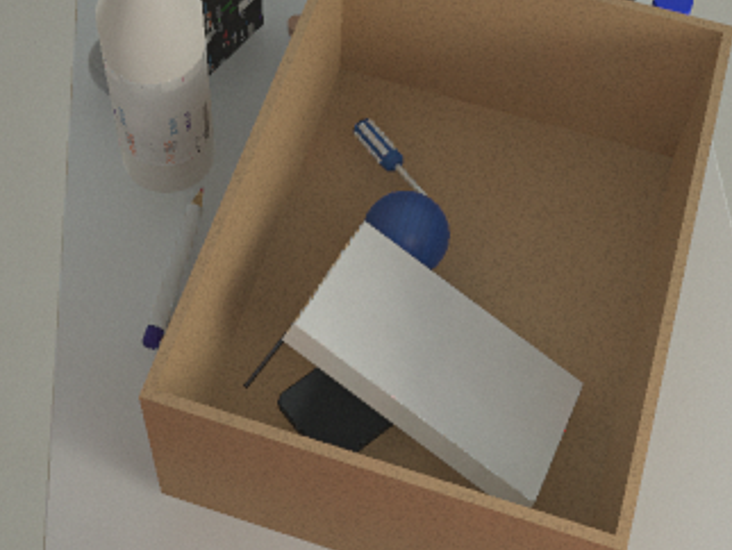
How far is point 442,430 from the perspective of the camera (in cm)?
96.9

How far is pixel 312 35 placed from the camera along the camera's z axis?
3.434 feet

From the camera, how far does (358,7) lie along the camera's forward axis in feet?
3.701

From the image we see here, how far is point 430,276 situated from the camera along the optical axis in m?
1.047

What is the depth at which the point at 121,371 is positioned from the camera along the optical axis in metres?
1.072

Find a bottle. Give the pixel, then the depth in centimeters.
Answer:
(155, 53), 98.2 centimeters

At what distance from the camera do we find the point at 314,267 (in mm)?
1116

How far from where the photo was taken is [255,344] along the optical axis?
1083 millimetres

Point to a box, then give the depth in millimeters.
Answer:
[437,367], 999 millimeters

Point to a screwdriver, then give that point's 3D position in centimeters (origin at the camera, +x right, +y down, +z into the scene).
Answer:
(383, 151), at (1.4, -9.9, 114.6)

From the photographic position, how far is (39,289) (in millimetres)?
1791
